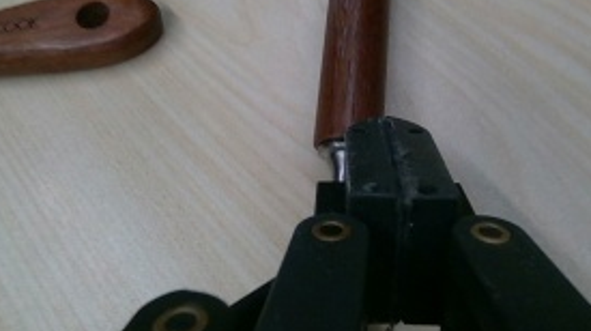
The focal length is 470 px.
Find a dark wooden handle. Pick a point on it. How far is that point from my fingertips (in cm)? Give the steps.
Where the fingertips would meet: at (373, 147), depth ≈ 11.2 cm
Dark wooden handle: at (82, 29), depth ≈ 13.7 cm
Forward = object depth − fingertip depth = 13.7 − 11.2 = 2.5 cm
Right of the fingertips ≈ -8.4 cm
Down from the fingertips ≈ -3.3 cm
Distance = √(forward² + right² + down²) = √(2.5² + (-8.4)² + (-3.3)²) = 9.4 cm
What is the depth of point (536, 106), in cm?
13.2
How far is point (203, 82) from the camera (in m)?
0.142
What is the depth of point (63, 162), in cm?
13.6
